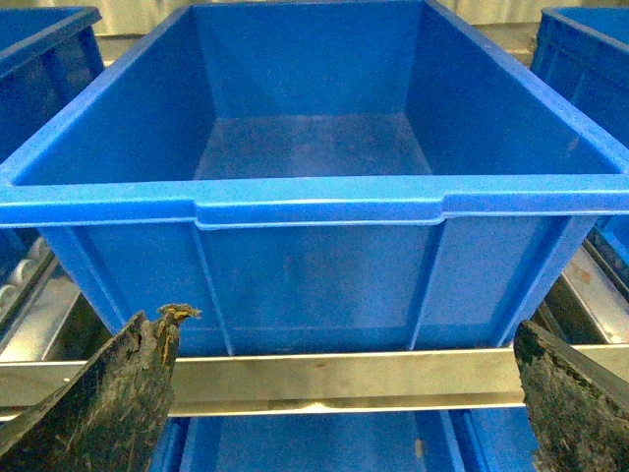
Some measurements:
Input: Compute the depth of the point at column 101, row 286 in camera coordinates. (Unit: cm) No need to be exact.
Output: Looks like 23 cm.
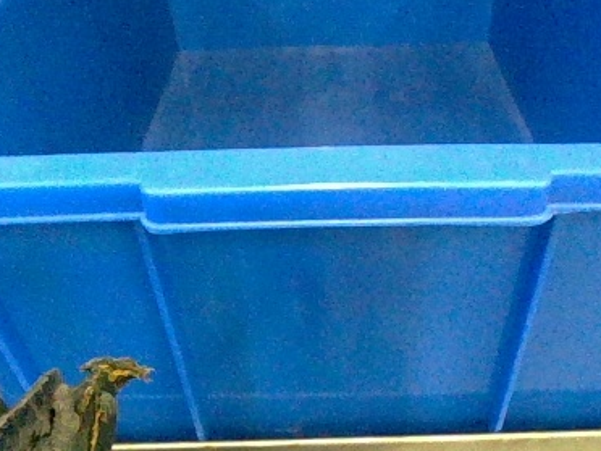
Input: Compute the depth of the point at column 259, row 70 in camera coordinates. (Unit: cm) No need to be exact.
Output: Looks like 62 cm.
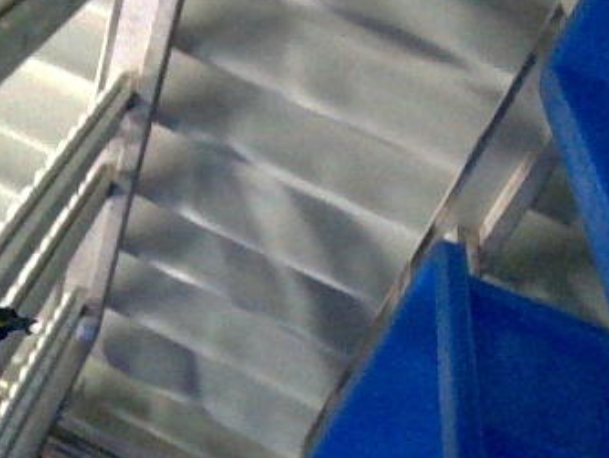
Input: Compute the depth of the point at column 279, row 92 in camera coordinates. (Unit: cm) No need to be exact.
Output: Looks like 97 cm.
